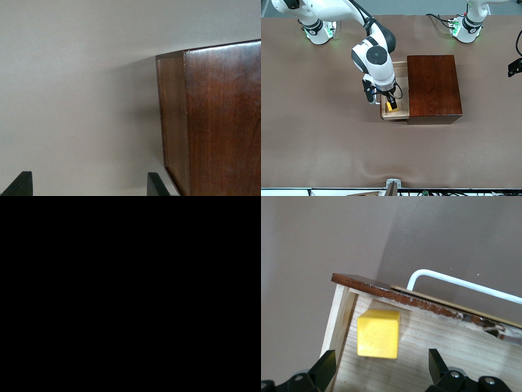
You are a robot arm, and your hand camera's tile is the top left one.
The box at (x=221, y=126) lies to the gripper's right.
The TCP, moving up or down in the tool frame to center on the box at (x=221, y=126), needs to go 10 mm up.
